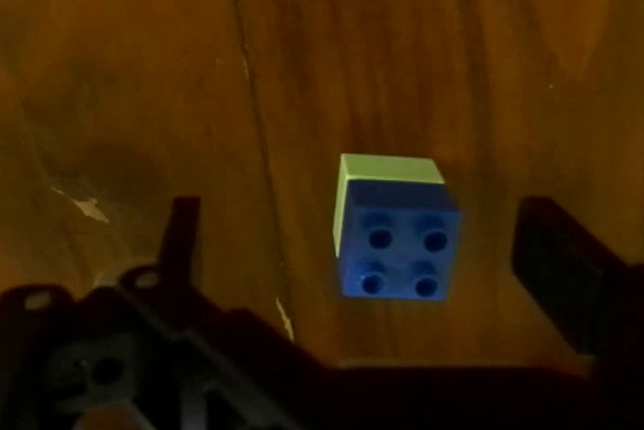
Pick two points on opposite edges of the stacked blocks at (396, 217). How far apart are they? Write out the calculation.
True size ≈ 4.8 cm
Opposite edges: (392, 298), (400, 156)
Size in the image = √((400 - 392)² + (298 - 156)²) = 142 px
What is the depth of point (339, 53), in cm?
20.5
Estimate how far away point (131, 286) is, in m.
0.11
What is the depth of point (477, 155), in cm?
21.8
